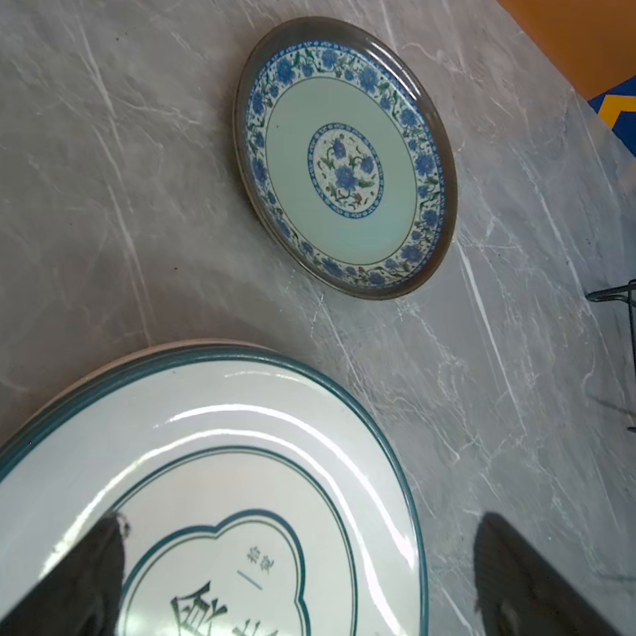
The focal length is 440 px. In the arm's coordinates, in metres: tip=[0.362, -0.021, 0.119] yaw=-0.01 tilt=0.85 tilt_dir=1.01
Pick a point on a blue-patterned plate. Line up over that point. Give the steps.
Blue-patterned plate: pixel (346, 160)
Going straight down, the gripper lands at: (188, 488)
Error right in the image ≈ 0.094 m
Error up in the image ≈ 0.157 m
Image right, in the arm's axes = (cos(yaw), sin(yaw)) = (cos(-0.01), sin(-0.01)) = (1.000, -0.010)
Image up, in the arm's axes = (-sin(yaw), cos(yaw)) = (0.010, 1.000)
Move = error right * image right + error up * image up = 0.094 * (1.000, -0.010) + 0.157 * (0.010, 1.000) = (0.096, 0.156) m
New position = tip + move = (0.362, -0.021) + (0.096, 0.156) = (0.458, 0.135) m
Distance to move = sqrt(0.096^2 + 0.156^2) = 0.183 m
Lined up to begin with (within 0.02 m)? 0.183 >= 0.02, so no
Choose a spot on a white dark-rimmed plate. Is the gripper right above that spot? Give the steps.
White dark-rimmed plate: pixel (245, 467)
Going straight down, the gripper lands at: (188, 488)
Error right in the image ≈ 0.022 m
Error up in the image ≈ 0.004 m
Image right, in the arm's axes = (cos(yaw), sin(yaw)) = (cos(-0.01), sin(-0.01)) = (1.000, -0.010)
Image up, in the arm's axes = (-sin(yaw), cos(yaw)) = (0.010, 1.000)
Move = error right * image right + error up * image up = 0.022 * (1.000, -0.010) + 0.004 * (0.010, 1.000) = (0.022, 0.004) m
New position = tip + move = (0.362, -0.021) + (0.022, 0.004) = (0.384, -0.017) m
Distance to move = sqrt(0.022^2 + 0.004^2) = 0.022 m
Lined up (within 0.02 m)? 0.022 >= 0.02, so no
